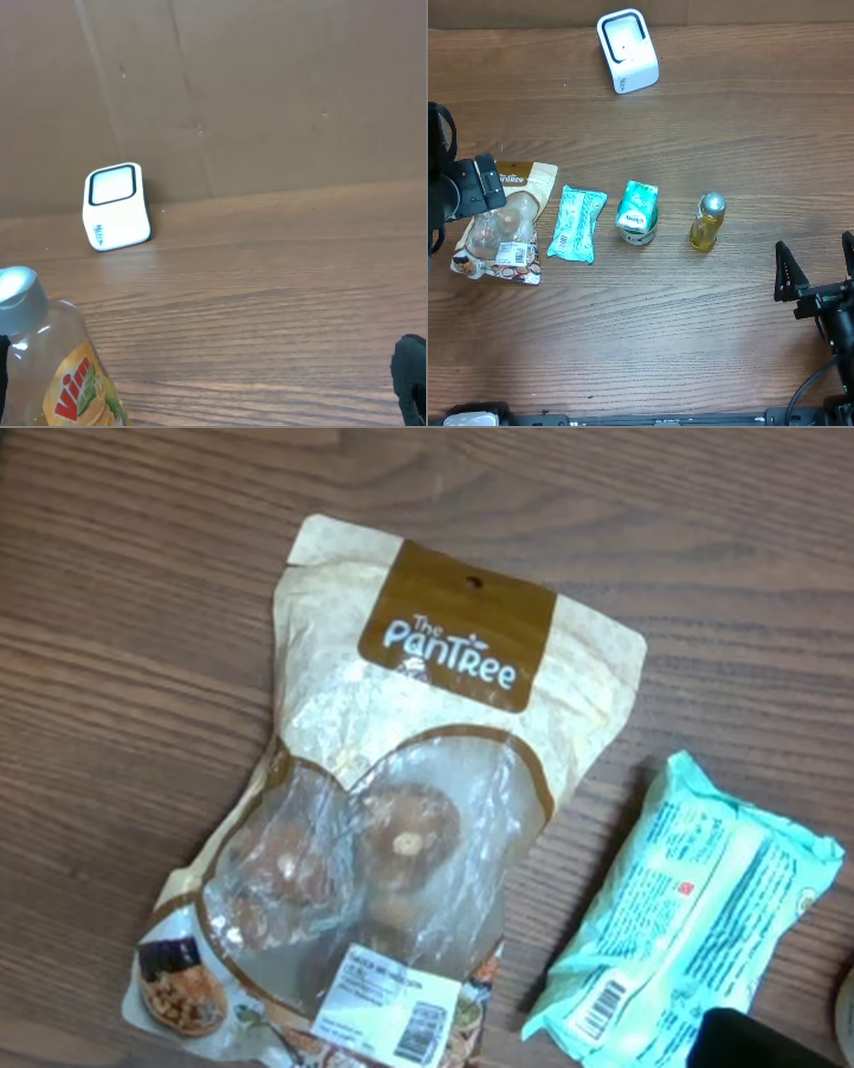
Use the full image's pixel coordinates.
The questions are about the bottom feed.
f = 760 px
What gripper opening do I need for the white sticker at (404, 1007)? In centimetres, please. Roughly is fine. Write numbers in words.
Five centimetres
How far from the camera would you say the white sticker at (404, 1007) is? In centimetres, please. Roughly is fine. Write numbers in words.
Twenty-eight centimetres
